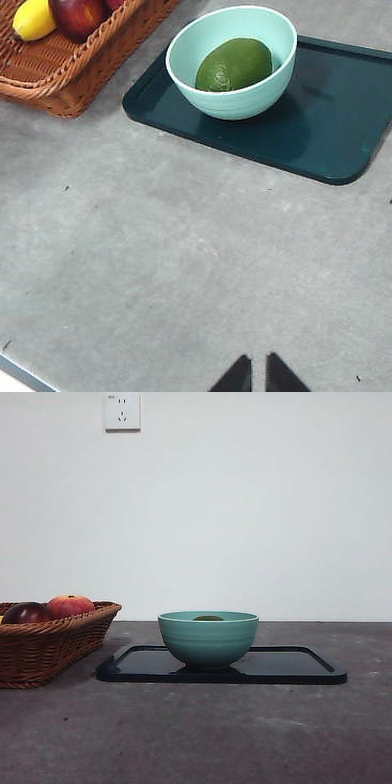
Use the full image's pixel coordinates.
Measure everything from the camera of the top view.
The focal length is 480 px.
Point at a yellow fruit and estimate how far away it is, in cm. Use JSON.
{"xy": [33, 18], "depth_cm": 55.0}
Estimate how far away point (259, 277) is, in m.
0.381
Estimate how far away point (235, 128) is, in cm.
46.6
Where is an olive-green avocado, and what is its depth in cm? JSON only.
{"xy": [233, 64], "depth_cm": 43.2}
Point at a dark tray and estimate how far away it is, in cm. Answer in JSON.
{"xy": [333, 118], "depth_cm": 45.1}
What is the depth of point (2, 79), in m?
0.467
